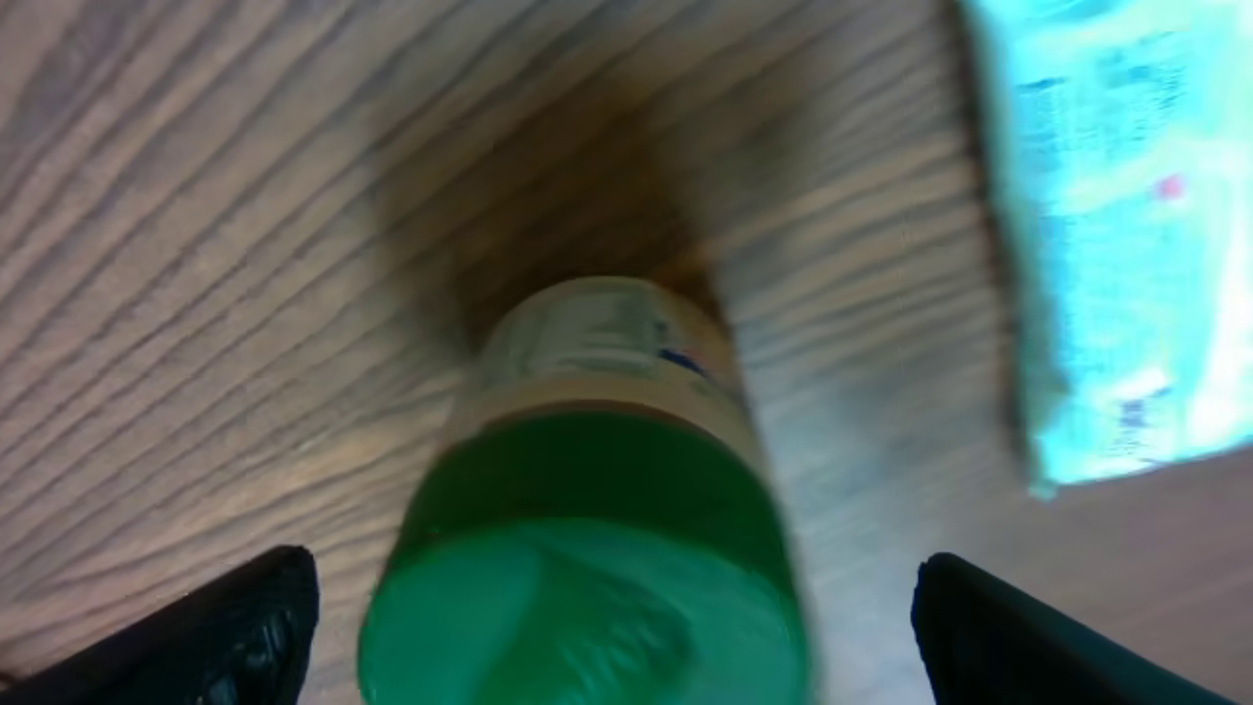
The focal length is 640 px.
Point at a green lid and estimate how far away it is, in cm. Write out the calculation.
Location: (584, 586)
Opposite edges: (392, 558), (786, 558)
Apparent span = 786 - 392 = 394 px
Physical span ≈ 5.3 cm
Distance = focal length · physical span / apparent span = 640 · 5.3 / 394 = 8.6 cm
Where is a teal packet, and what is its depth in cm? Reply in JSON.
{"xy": [1116, 91], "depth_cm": 11.0}
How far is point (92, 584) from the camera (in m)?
0.20
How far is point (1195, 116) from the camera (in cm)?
11.1
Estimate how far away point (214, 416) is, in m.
0.17
